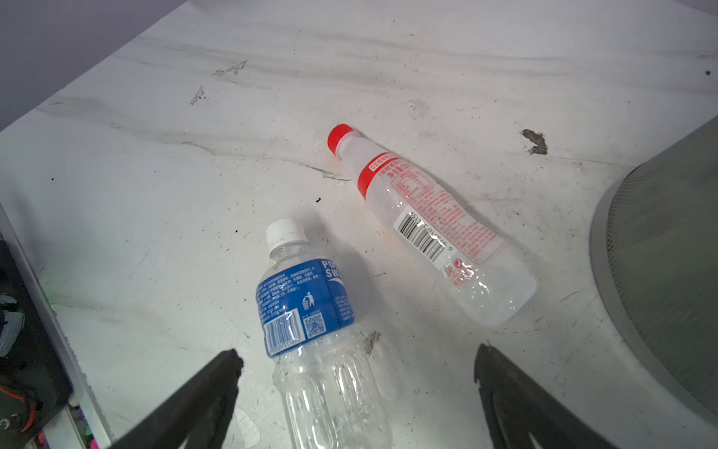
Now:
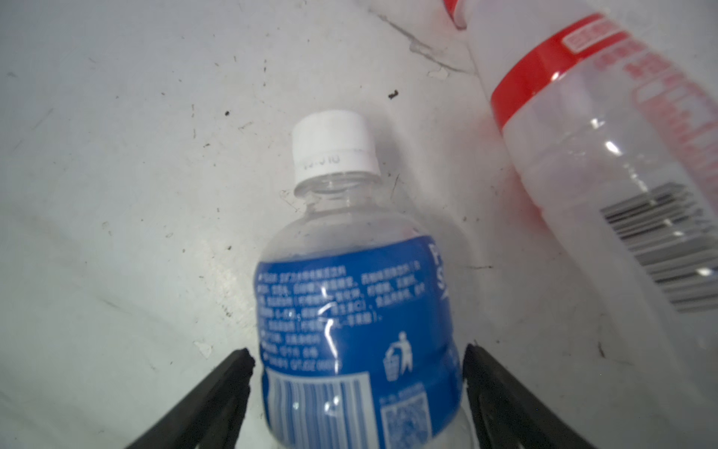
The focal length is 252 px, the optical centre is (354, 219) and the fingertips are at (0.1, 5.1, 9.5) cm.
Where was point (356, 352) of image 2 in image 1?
[291, 302]
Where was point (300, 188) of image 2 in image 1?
[271, 254]
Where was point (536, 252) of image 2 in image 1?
[407, 258]
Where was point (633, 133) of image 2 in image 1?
[396, 196]
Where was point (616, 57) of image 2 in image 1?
[385, 170]
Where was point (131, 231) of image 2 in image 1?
[192, 305]
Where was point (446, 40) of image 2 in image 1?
[340, 167]
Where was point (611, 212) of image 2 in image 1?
[400, 228]
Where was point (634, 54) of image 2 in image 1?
[391, 168]
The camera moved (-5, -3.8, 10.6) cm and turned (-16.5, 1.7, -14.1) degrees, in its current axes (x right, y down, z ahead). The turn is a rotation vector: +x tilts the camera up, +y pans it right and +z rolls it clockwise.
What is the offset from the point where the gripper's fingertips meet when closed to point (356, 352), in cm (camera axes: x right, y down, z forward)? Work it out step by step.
In image 1: (291, 302)
Lens distortion: small
With the camera's turn undone = (291, 302) rotated by (16.5, -1.7, 14.1) degrees = (277, 210)
Parallax in y = 210 − 352 = -142 px
Pixels from centre = 210 − 219 = -9 px
Depth = (focal length × move down − pixels from centre × move ahead) / parallax = (252 × (-3.8) − (-9) × 10.6) / (-142) = (-957.6 − (-95.4)) / (-142) = -862.2 / (-142) = 6.1 cm
Right of the camera ≈ 0.1 cm
Down from the camera ≈ 3.0 cm
From the fingertips = (right, down, depth) − fingertips = (0.1, 3.0, 6.1) − (0.1, 5.1, 9.5) = (0.0, -2.1, -3.4) cm
Between the fingers? no
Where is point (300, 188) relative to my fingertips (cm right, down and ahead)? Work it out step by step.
In image 1: (271, 254)
Lens distortion: small
With the camera's turn undone = (271, 254) rotated by (16.5, -1.7, 14.1) degrees = (264, 159)
Parallax in x = 264 − 300 = -36 px
Pixels from centre = 264 − 354 = -90 px
Depth = (focal length × move right − pixels from centre × move ahead) / parallax = (252 × (-5) − (-90) × 10.6) / (-36) = (-1260 − (-954)) / (-36) = -306 / (-36) = 8.5 cm
Right of the camera = (x − centre x) × depth / focal length = (300 − 354) × 8.5 / 252 = -1.8 cm
Down from the camera = (y − centre y) × depth / focal length = (188 − 219) × 8.5 / 252 = -1.0 cm
From the fingertips = (right, down, depth) − fingertips = (-1.8, -1.0, 8.5) − (0.1, 5.1, 9.5) = (-1.9, -6.1, -1.0) cm
Between the fingers? no
